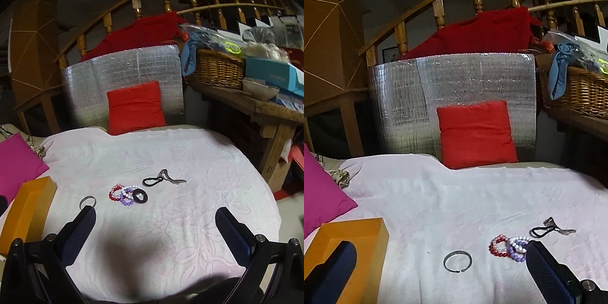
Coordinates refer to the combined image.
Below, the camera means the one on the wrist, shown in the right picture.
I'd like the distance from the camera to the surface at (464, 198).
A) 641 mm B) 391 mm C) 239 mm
A
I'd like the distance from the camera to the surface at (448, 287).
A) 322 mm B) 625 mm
A
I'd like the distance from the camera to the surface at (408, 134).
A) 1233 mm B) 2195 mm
A
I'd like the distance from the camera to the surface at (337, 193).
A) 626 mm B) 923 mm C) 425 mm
A
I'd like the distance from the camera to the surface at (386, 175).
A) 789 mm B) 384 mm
A
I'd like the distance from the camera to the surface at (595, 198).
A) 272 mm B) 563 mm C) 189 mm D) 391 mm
B
